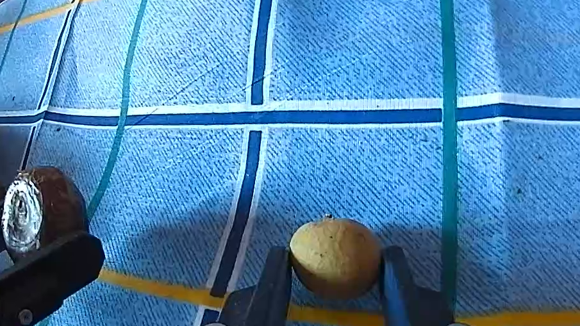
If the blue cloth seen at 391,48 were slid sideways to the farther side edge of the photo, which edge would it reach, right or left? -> left
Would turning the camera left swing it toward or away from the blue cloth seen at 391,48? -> away from
